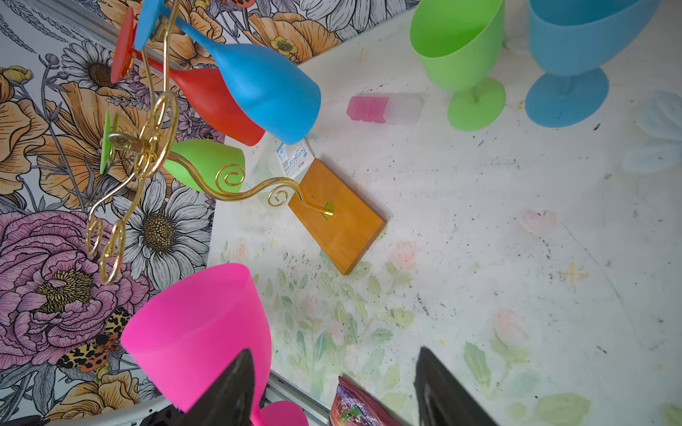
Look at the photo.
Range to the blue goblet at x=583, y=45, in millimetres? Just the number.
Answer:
186
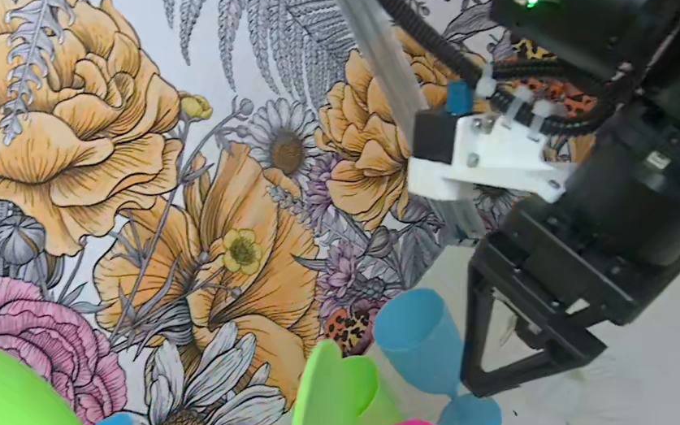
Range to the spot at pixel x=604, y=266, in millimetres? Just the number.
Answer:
250
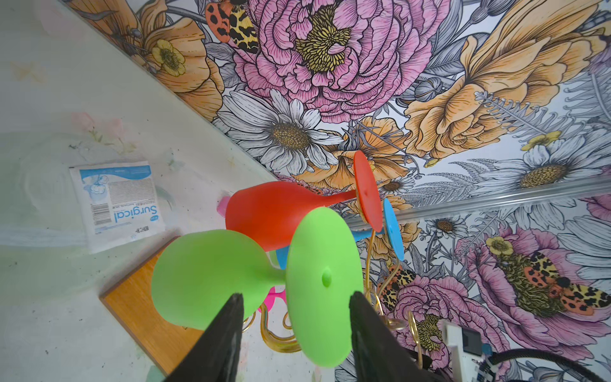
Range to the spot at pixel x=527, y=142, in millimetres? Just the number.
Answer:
533
